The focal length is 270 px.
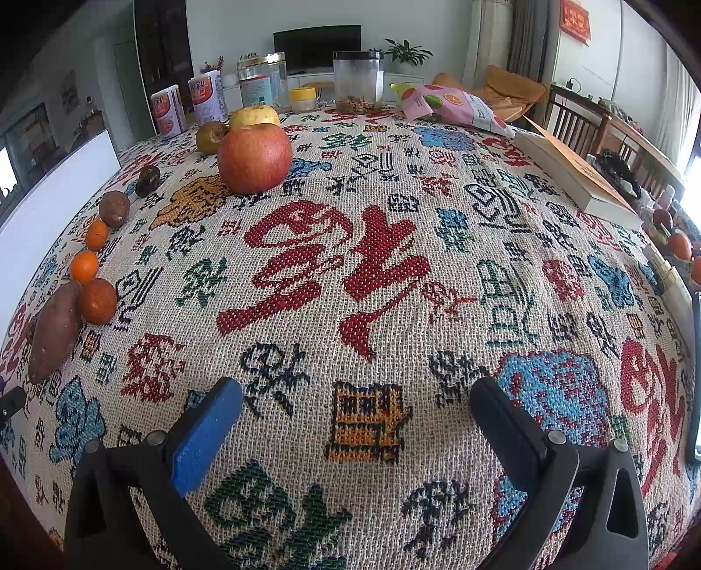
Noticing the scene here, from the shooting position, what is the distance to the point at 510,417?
71 millimetres

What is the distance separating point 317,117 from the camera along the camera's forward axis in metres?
0.35

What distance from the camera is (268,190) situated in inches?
7.98

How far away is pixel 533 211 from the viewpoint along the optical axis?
192 mm

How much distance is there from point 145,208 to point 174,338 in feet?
0.63

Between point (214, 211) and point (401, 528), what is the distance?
0.784ft

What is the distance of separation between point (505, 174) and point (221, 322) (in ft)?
0.96

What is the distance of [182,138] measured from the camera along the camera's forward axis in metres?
0.37

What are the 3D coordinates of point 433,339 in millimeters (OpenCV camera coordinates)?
(37, 18, 122)

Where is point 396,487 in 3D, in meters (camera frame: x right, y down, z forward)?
(0.016, 0.069, 0.083)

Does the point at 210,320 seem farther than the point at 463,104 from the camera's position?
No

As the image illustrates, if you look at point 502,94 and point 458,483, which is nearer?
point 458,483

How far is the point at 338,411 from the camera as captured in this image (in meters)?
0.10

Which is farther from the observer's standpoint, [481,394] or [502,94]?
[502,94]

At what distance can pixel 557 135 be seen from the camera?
4.144ft

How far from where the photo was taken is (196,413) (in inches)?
2.88

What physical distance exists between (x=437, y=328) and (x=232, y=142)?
197 mm

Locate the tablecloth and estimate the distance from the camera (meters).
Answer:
(394, 280), 0.145 meters
